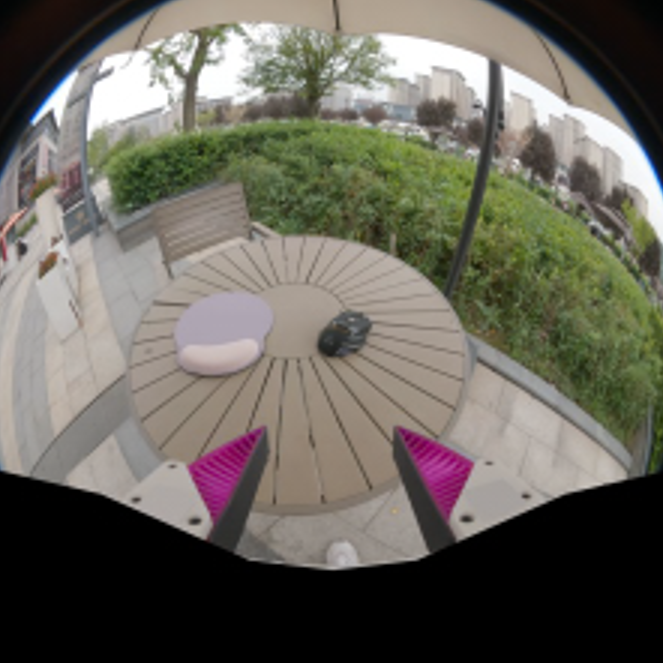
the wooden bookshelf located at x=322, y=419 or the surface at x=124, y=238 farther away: No wooden bookshelf in view.
pixel of the thin pole: x=478, y=184
measured depth of the wooden bench: 1.072 m.
pixel of the round wooden slatted table: x=298, y=403
